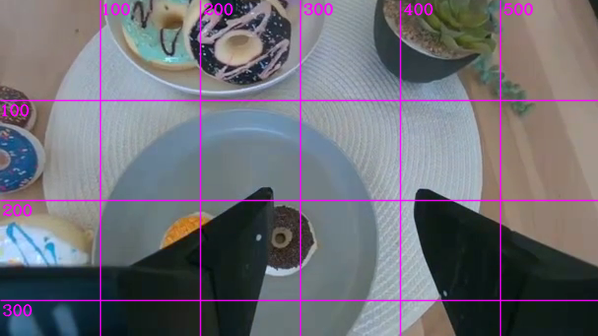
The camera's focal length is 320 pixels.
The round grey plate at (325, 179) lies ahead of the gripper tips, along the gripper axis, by 15cm.
